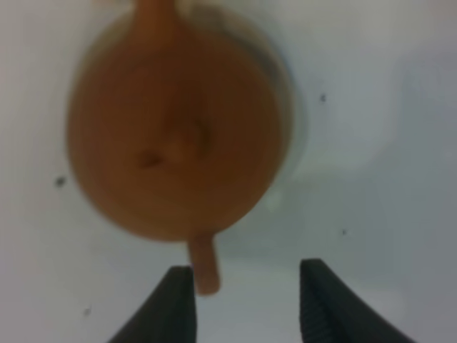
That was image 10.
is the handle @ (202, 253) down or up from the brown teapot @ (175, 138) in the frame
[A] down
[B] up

[A] down

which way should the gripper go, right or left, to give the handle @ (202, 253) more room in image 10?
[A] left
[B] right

[B] right

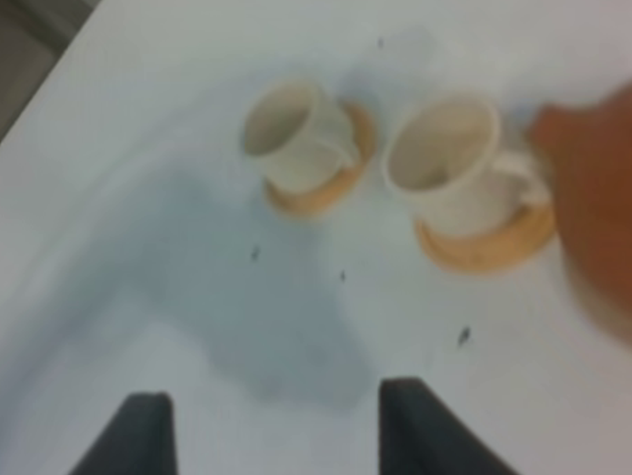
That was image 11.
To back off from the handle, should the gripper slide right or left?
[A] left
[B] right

[A] left

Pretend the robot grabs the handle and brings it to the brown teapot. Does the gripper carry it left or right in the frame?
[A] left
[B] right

[B] right

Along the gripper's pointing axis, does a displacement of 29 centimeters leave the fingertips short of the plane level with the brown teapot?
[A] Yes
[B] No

[B] No

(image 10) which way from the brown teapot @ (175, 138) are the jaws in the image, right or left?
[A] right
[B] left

[A] right

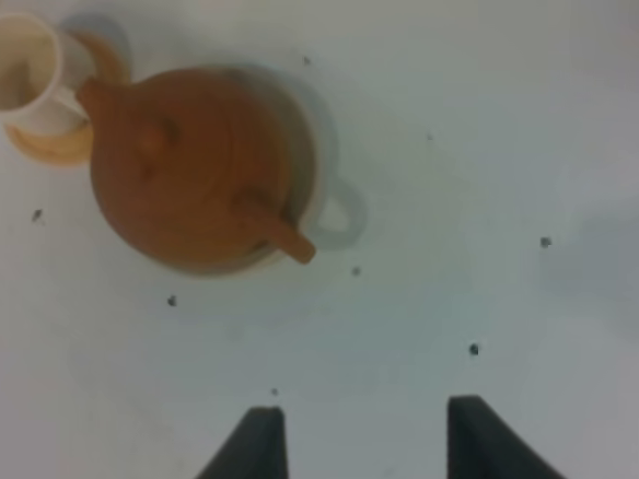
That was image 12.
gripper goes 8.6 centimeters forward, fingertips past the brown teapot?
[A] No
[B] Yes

[A] No

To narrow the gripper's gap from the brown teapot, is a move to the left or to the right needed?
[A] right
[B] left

[B] left

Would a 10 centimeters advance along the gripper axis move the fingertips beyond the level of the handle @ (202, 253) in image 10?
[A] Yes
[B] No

[A] Yes

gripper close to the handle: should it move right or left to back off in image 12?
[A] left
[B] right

[B] right

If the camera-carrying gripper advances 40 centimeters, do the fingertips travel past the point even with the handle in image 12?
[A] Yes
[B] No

[A] Yes

